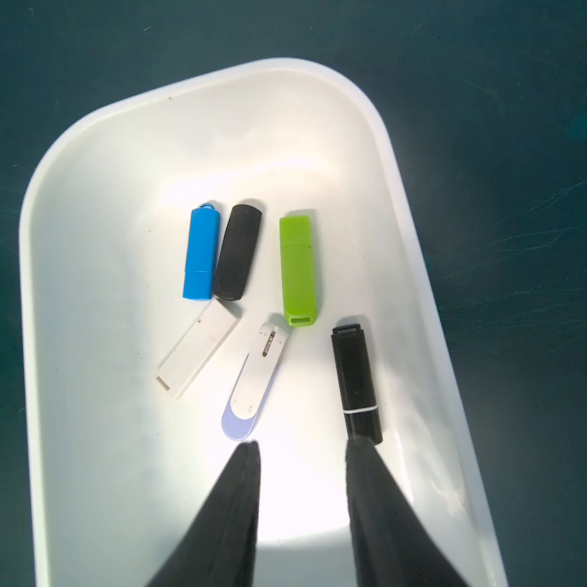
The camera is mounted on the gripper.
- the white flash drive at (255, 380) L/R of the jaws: left
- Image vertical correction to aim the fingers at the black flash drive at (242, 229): up
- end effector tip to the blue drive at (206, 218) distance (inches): 5.8
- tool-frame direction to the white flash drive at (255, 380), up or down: down
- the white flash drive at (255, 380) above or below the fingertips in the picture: above
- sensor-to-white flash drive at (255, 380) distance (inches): 7.5
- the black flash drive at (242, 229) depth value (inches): 7.8
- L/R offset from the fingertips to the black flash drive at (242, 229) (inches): 1.3 to the left
